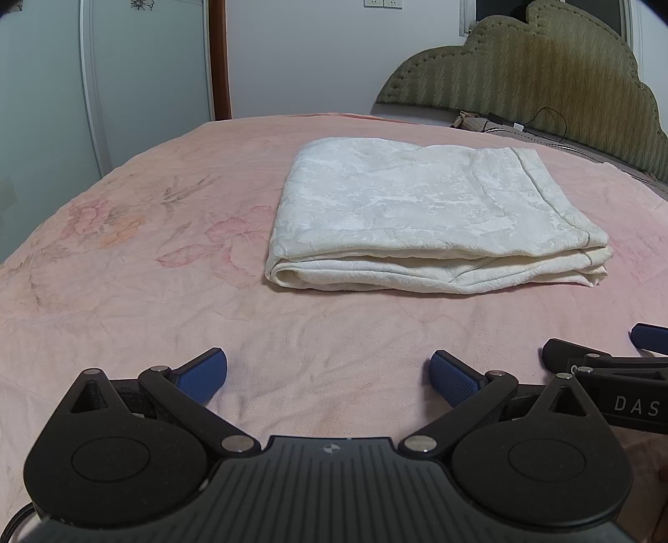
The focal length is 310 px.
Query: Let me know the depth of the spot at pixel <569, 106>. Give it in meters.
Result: That's 1.011 m.
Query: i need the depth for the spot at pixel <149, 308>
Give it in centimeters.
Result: 16.9 cm or so.
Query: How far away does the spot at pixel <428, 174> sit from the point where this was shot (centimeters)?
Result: The spot at pixel <428, 174> sits about 28.3 cm away.
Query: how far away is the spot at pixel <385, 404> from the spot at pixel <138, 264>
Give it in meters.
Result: My estimate is 0.198 m.
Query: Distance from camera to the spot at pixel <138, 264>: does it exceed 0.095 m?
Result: Yes.
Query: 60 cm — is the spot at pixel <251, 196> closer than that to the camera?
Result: Yes.
